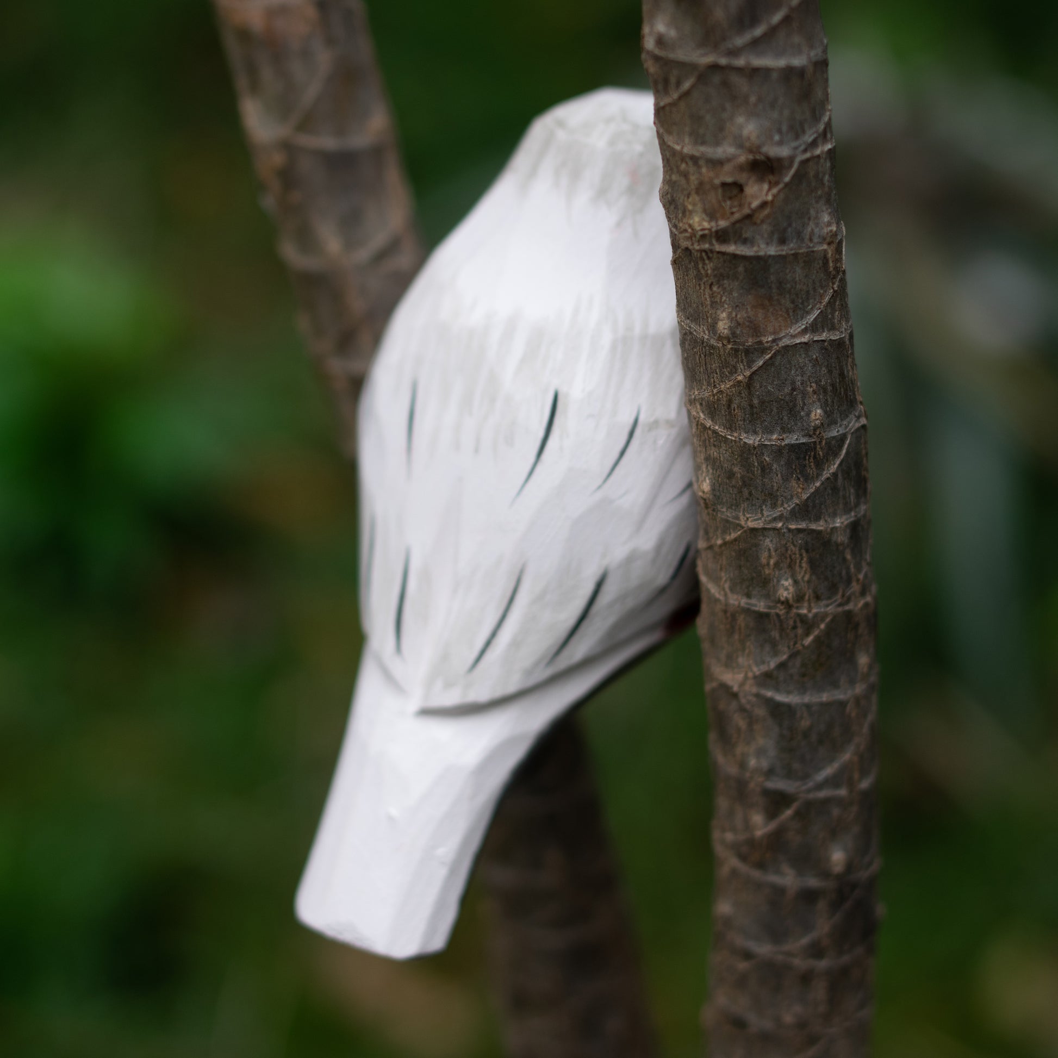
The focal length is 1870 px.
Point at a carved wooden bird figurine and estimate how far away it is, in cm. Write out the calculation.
Location: (507, 514)
Opposite edges: (386, 952), (621, 95)
Size in the image = sqrt((621 - 386)^2 + (952 - 95)^2) = 889 px
True size ≈ 11.0 cm
Depth = focal length * true size / size in the image = 1870 * 11.0 / 889 = 23.1 cm
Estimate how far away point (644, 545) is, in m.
0.227
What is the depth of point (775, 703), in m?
0.229
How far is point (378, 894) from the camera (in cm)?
23.6
